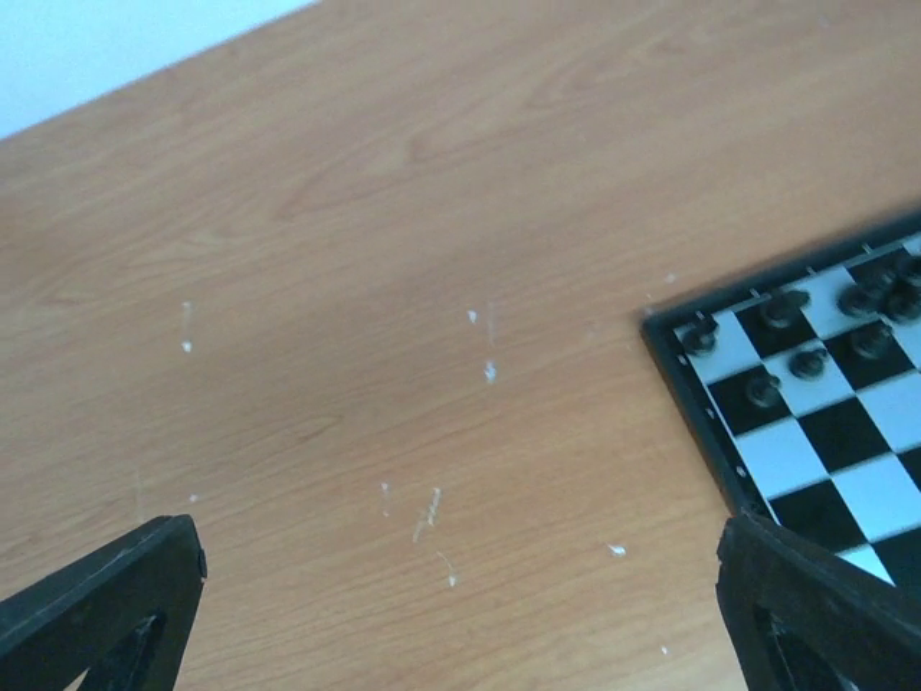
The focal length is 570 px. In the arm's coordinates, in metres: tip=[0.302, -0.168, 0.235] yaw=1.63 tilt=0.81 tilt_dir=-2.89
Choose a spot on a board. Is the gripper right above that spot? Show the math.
Board: pixel (820, 457)
Going straight down, the gripper lands at: (543, 557)
Gap right in the picture ≈ 0.139 m
Gap up in the picture ≈ 0.046 m
Picture right, in the arm's axes = (cos(yaw), sin(yaw)) = (cos(1.63), sin(1.63)) = (-0.059, 0.998)
Picture up, in the arm's axes = (-sin(yaw), cos(yaw)) = (-0.998, -0.059)
Move = gap right · picture right + gap up · picture up = 0.139 · (-0.059, 0.998) + 0.046 · (-0.998, -0.059) = (-0.054, 0.136) m
New position = tip + move = (0.302, -0.168) + (-0.054, 0.136) = (0.248, -0.032) m
Length of the move = √((-0.054)² + 0.136²) = 0.146 m
Lined up (within 0.02 m)? 0.146 ≥ 0.02, so no
